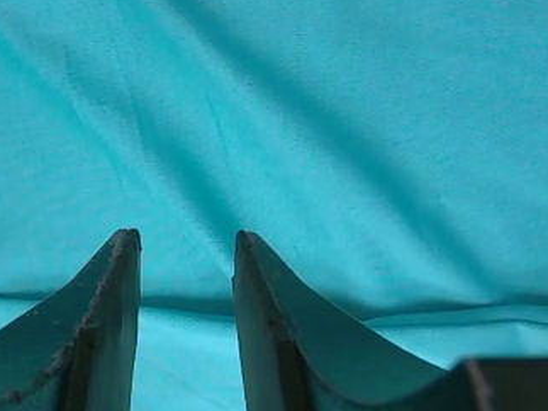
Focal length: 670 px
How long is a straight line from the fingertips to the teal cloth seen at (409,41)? 0.139 meters.
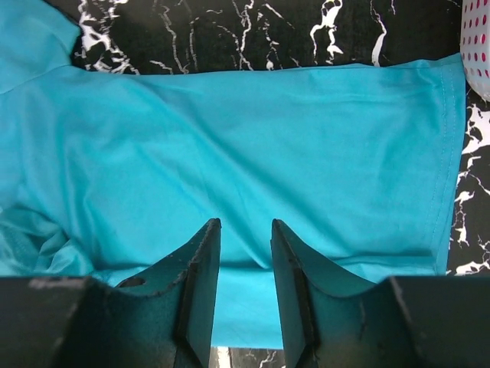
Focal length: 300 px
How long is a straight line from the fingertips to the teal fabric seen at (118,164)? 0.211 meters.
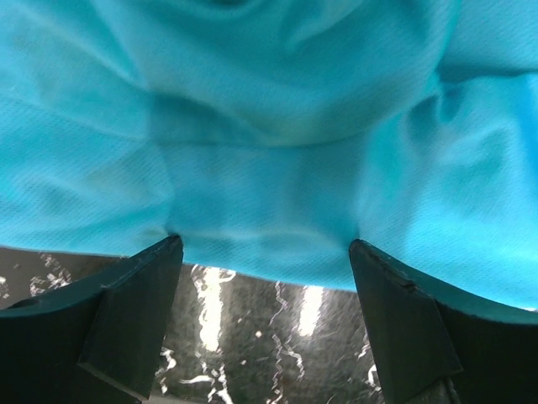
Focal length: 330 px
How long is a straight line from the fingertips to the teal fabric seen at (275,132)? 0.055 meters.
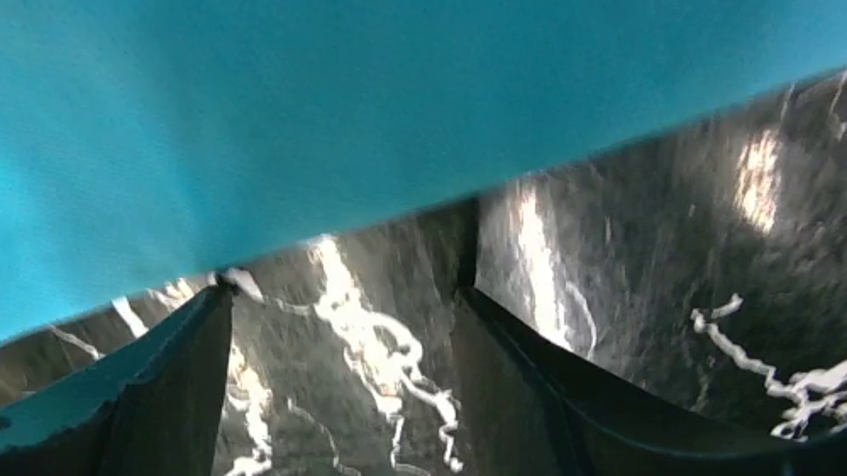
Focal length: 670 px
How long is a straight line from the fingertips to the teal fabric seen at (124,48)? 0.071 meters.
